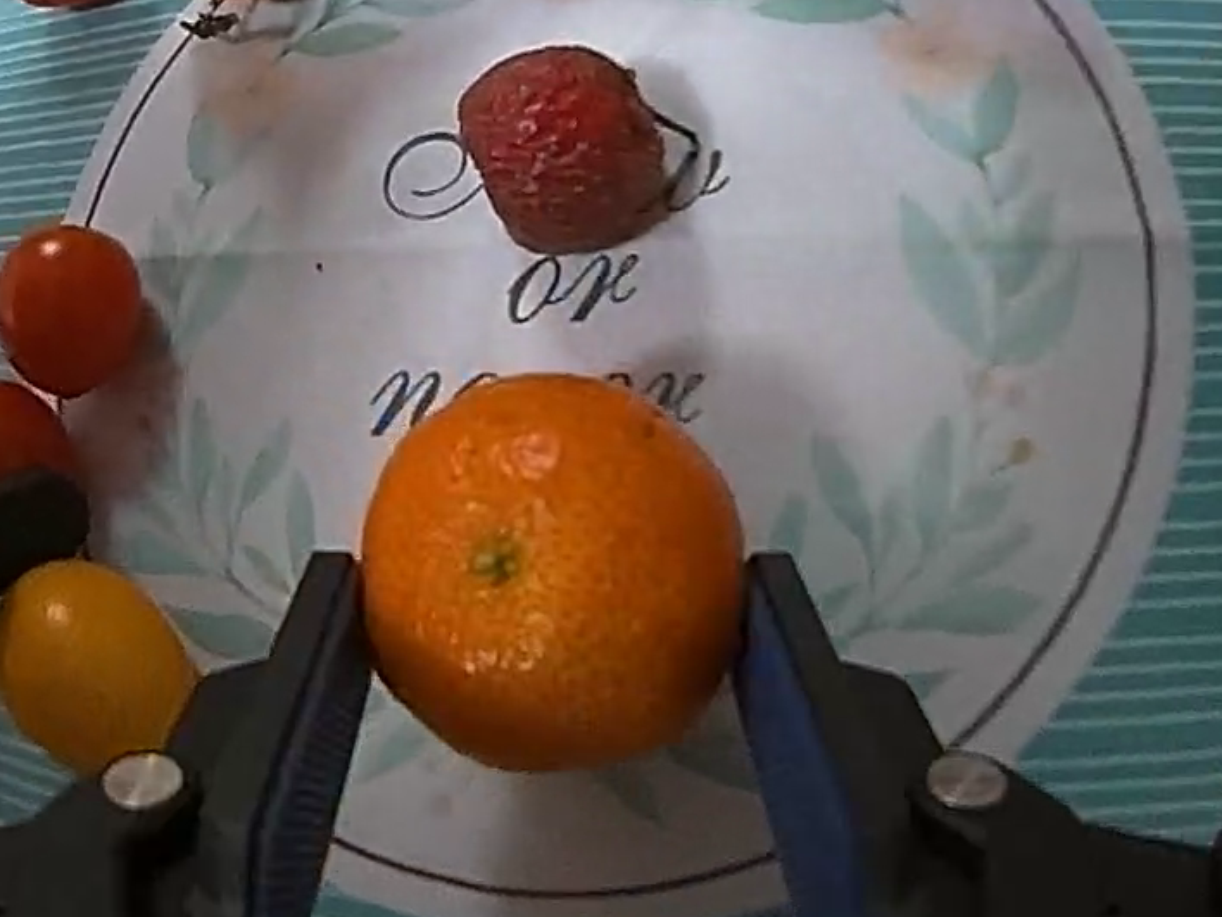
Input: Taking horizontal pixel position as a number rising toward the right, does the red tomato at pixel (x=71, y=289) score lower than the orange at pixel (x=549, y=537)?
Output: Yes.
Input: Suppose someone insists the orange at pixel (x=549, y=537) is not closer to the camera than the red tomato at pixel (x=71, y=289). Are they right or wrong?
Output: Wrong.
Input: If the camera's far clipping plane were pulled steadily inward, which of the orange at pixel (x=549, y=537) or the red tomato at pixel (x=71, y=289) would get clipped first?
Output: The red tomato.
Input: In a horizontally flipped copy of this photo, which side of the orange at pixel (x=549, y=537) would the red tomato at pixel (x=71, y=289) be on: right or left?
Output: Right.
